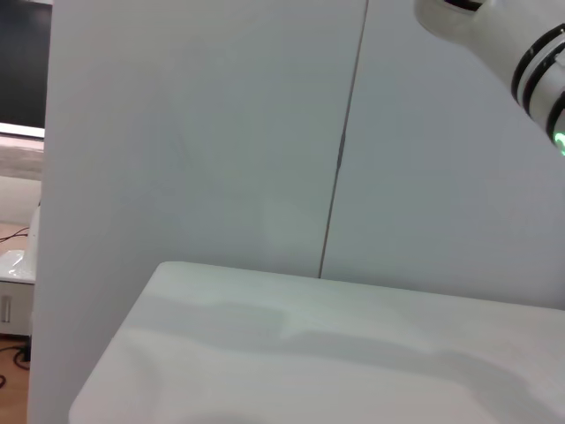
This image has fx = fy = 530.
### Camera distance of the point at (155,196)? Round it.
About 0.71 metres.

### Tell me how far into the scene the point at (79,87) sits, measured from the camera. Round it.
About 0.67 metres.

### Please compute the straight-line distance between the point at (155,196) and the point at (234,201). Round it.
About 0.10 metres.

